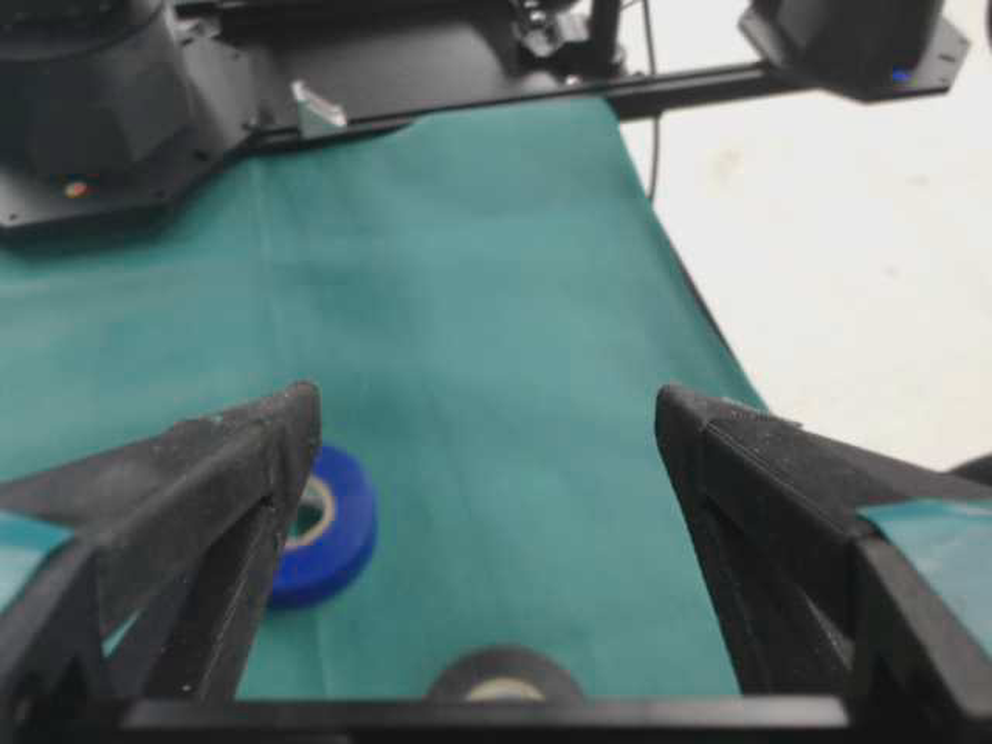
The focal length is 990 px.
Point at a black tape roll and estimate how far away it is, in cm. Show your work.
Location: (501, 673)
Opposite edges: (442, 673), (569, 675)
Span in the image = sqrt((569 - 442)**2 + (675 - 673)**2) = 127 px
Real span ~ 5.0 cm
Distance = focal length * real span / span in the image = 990 * 5.0 / 127 = 39.0 cm
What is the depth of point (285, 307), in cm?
54.4
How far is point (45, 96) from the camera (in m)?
0.541
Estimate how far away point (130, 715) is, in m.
0.094
